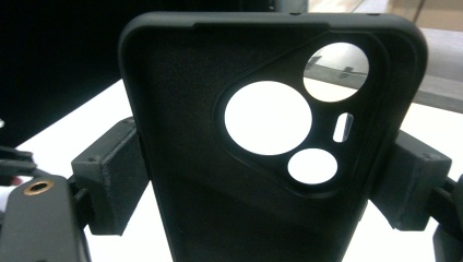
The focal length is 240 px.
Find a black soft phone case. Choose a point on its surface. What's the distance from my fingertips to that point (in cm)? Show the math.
Where the fingertips would meet: at (249, 149), depth ≈ 11.2 cm
Black soft phone case: at (244, 215), depth ≈ 9.3 cm
Ahead = object depth − fingertip depth = 9.3 − 11.2 = -1.9 cm
Right of the fingertips ≈ -0.4 cm
Down from the fingertips ≈ 2.5 cm
Total distance = √(ahead² + right² + down²) = √((-1.9)² + (-0.4)² + 2.5²) = 3.2 cm
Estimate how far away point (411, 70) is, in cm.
6.3
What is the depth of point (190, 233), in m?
0.10
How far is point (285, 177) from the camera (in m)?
0.08
